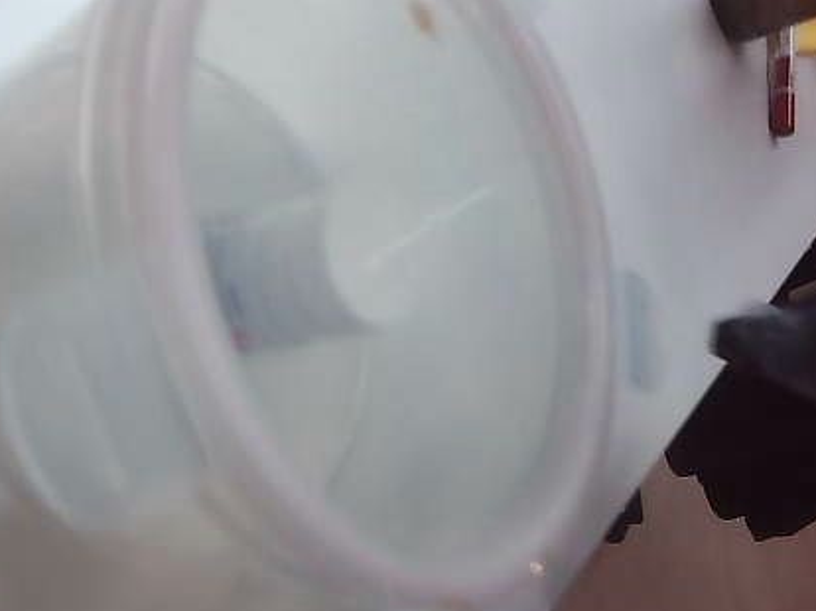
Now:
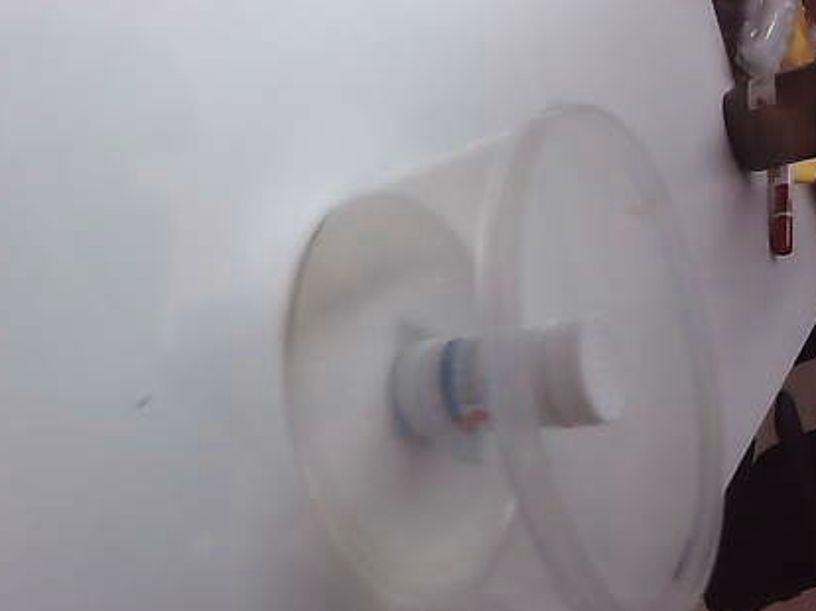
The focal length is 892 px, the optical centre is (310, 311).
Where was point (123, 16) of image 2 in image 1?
out of view
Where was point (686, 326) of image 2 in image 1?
[549, 187]
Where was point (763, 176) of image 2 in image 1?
[760, 49]
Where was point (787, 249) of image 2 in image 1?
[789, 128]
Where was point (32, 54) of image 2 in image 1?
out of view
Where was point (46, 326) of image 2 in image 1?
out of view
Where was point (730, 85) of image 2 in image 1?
out of view
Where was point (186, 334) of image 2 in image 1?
out of view
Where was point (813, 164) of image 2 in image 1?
out of view
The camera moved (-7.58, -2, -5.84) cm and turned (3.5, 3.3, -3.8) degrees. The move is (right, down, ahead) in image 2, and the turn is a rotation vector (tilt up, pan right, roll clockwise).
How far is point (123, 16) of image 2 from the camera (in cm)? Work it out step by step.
Same point in image 1: out of view, so can't triangulate
Depth by eye ≈ 22.9 cm
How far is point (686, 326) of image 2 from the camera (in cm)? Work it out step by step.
Same point in image 1: (549, 187)
Lens distortion: small
Without the rotation = (549, 187) rotated by (-3.5, -3.3, 3.8) degrees = (499, 258)
Parallax in x = 499 - 686 = -187 px
Pixels from centre = 499 - 310 = 189 px
Depth = (focal length * move right - pixels from centre * move ahead) / parallax = (892 * (-7.58) - 189 * (-5.84)) / (-187) = (-6761.36 - (-1103.76)) / (-187) = -5657.6 / (-187) = 30.3 cm
